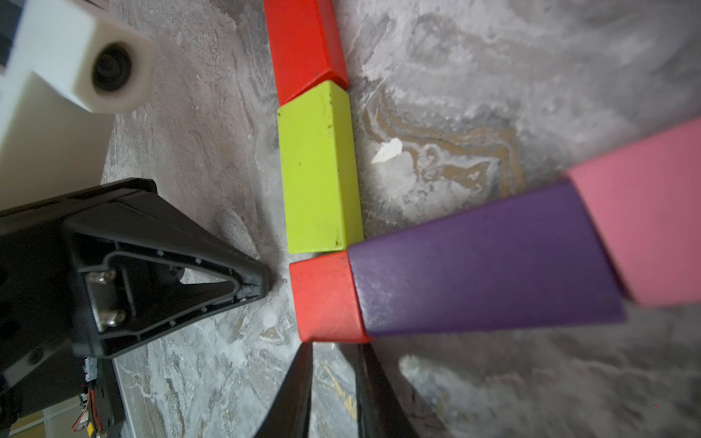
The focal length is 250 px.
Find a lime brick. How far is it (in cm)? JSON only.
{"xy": [317, 152], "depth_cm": 9.4}
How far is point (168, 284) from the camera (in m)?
0.128
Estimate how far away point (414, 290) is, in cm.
7.2
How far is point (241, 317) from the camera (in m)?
0.145
